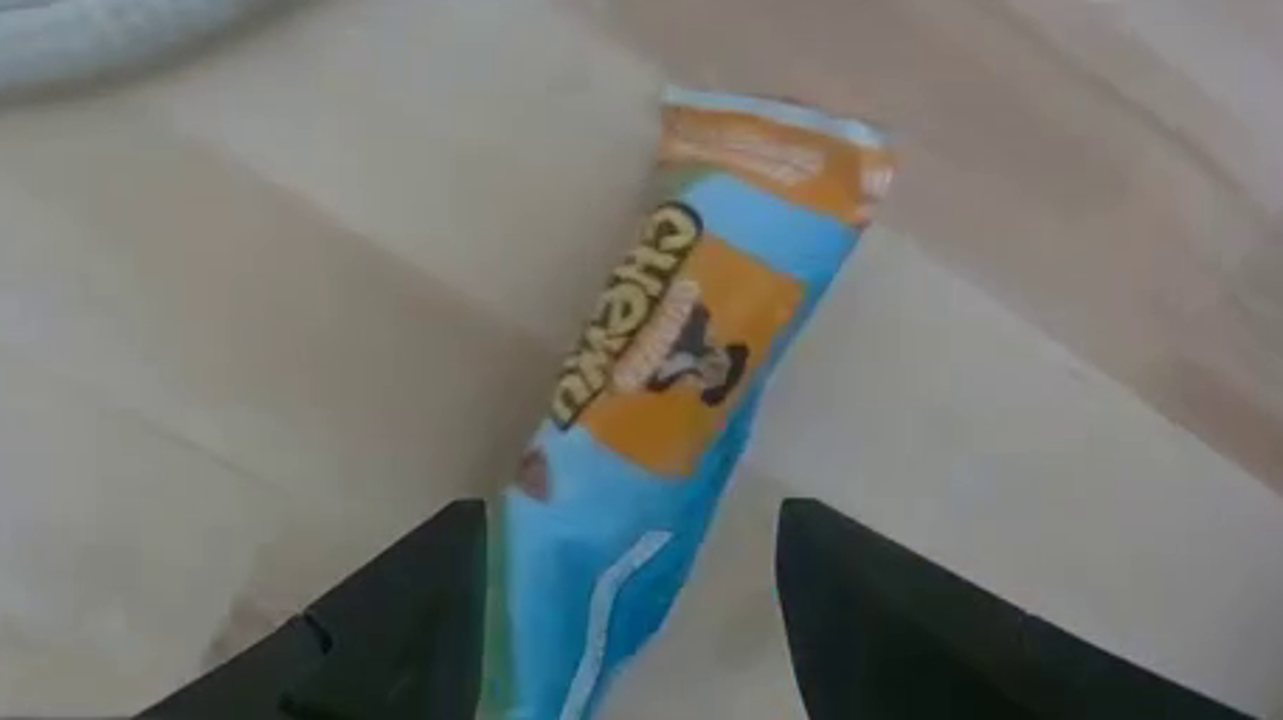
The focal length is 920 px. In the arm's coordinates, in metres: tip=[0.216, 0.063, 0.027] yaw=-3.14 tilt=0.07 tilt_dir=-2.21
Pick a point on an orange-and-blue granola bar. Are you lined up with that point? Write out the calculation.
Orange-and-blue granola bar: at (687, 403)
Spot straight below the gripper: (623, 487)
Gap right in the image ≈ 0.008 m
Gap up in the image ≈ 0.011 m
Image right, in the arm's axes = (cos(yaw), sin(yaw)) = (cos(-3.14), sin(-3.14)) = (-1.000, -0.002)
Image up, in the arm's axes = (-sin(yaw), cos(yaw)) = (0.002, -1.000)
Move = gap right × image right + gap up × image up = 0.008 × (-1.000, -0.002) + 0.011 × (0.002, -1.000) = (-0.008, -0.011) m
Target = tip + move = (0.216, 0.063) + (-0.008, -0.011) = (0.208, 0.052) m
Distance to move = √((-0.008)² + (-0.011)²) = 0.014 m
Lined up (within 0.02 m)? 0.014 < 0.02, so yes
